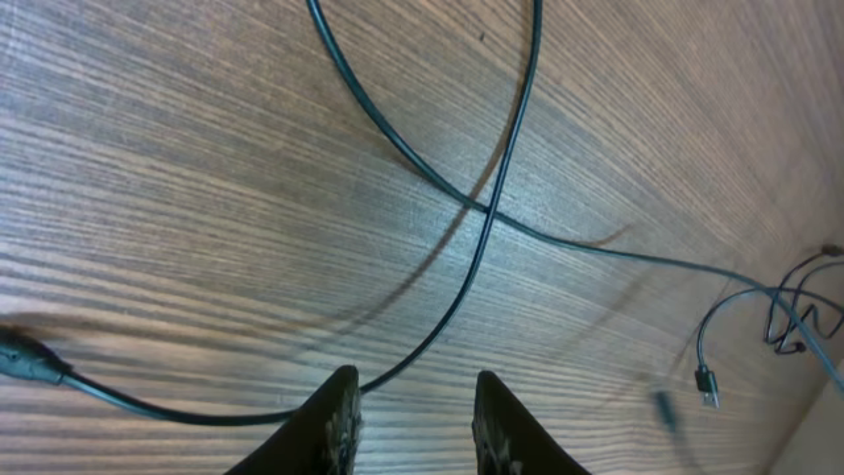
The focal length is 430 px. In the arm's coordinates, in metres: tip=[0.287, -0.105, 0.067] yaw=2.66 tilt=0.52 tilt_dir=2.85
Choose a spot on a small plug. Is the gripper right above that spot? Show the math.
Small plug: at (30, 362)
Going straight down, the gripper lands at: (312, 258)
Offset right in the image ≈ -0.087 m
Offset up in the image ≈ -0.015 m
Image right, in the arm's axes = (cos(yaw), sin(yaw)) = (cos(2.66), sin(2.66)) = (-0.886, 0.463)
Image up, in the arm's axes = (-sin(yaw), cos(yaw)) = (-0.463, -0.886)
Move = offset right * image right + offset up * image up = -0.087 * (-0.886, 0.463) + (-0.015) * (-0.463, -0.886) = (0.084, -0.027) m
Goal = tip + move = (0.287, -0.105) + (0.084, -0.027) = (0.371, -0.132) m
Length of the move = sqrt(0.084^2 + (-0.027)^2) = 0.088 m
Lined up (within 0.02 m)? 0.088 >= 0.02, so no
